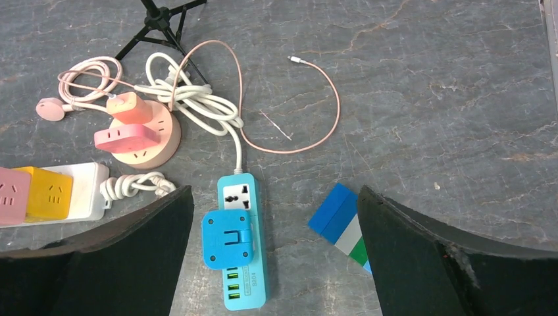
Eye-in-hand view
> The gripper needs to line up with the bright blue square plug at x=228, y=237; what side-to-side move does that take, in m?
0.054 m left.
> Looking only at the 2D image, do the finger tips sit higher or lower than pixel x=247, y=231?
Higher.
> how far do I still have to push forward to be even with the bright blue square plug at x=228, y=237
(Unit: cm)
Roughly 5.2 cm.
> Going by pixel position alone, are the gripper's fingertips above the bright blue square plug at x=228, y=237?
Yes.
